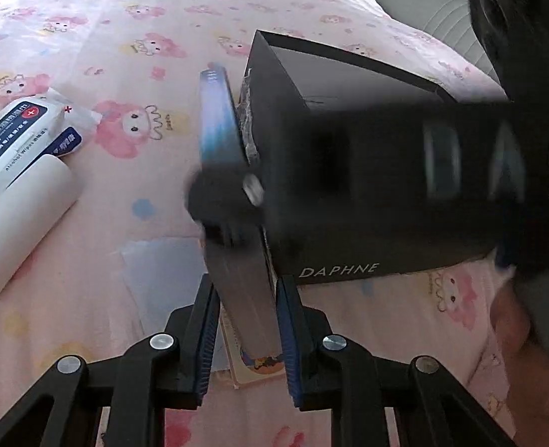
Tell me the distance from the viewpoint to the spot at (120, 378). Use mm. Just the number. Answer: 60
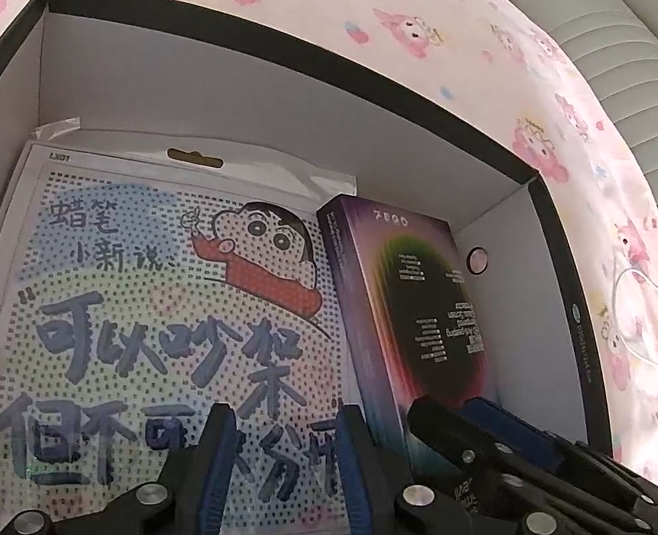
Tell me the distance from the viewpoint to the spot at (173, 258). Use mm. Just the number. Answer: 162
